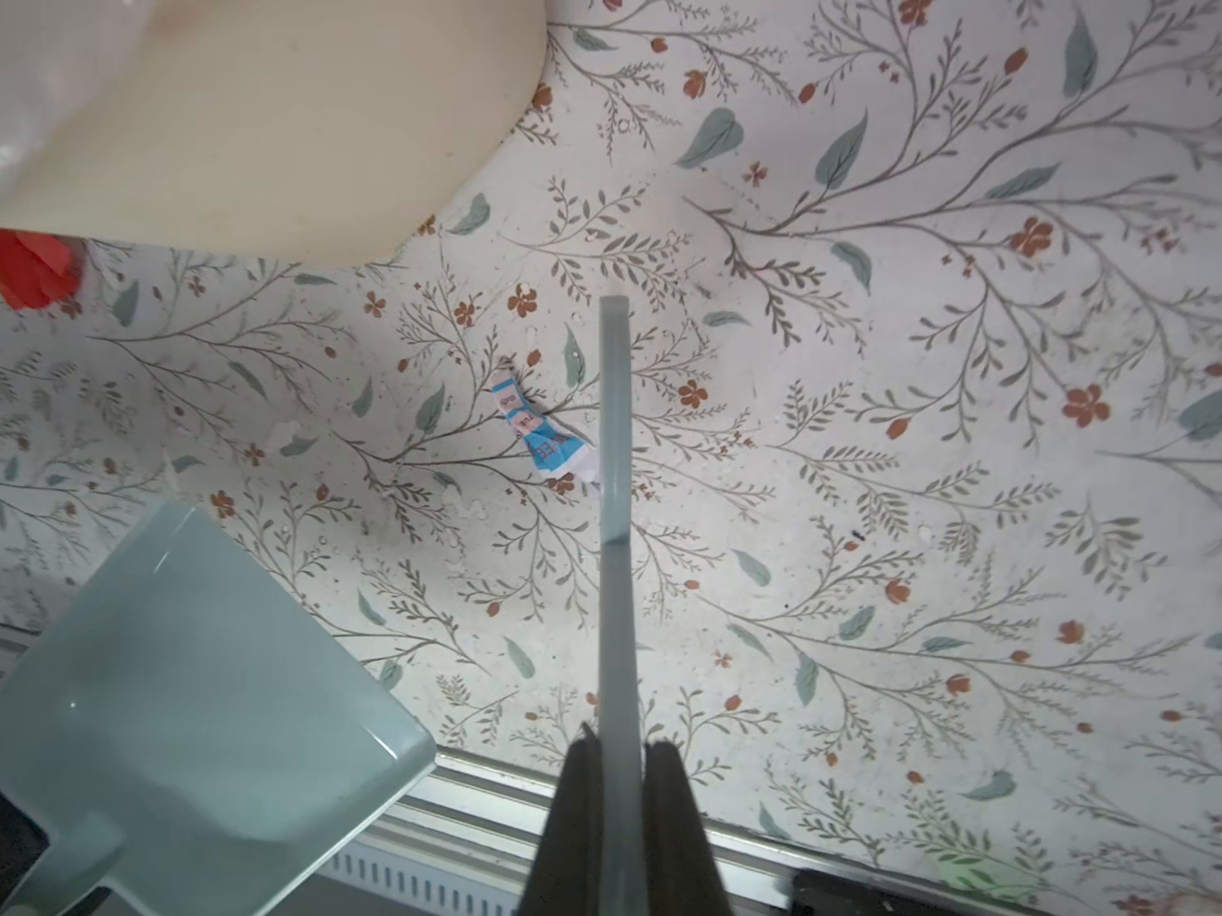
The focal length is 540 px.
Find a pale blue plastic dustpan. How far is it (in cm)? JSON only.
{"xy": [196, 707], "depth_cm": 21.1}
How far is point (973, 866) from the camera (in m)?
0.299
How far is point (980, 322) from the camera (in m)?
0.250
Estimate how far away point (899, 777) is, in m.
0.299
